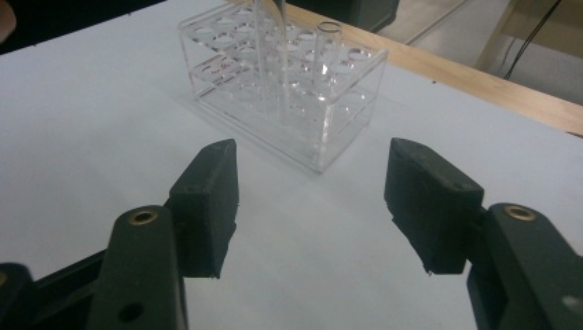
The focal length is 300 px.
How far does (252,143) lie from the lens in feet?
0.855

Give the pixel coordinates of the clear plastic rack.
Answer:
[289, 103]

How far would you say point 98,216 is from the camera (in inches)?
8.15

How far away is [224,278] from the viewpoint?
182 mm

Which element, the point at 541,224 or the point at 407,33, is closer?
the point at 541,224

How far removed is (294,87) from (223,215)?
135 millimetres

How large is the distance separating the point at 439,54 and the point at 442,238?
199.9cm

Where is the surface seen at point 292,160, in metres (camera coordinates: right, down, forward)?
(0.001, -0.004, 0.249)

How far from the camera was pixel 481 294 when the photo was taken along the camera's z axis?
0.223ft

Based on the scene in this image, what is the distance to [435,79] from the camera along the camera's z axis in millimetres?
372

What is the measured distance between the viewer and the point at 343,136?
0.261 m

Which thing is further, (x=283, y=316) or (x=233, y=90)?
(x=233, y=90)

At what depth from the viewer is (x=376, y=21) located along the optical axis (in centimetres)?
167.0

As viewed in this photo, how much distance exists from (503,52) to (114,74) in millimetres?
1573

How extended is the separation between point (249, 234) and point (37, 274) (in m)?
0.128

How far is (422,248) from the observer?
0.084m

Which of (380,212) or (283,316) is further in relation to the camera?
(380,212)

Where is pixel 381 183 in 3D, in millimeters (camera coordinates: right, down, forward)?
(71, 15, 235)
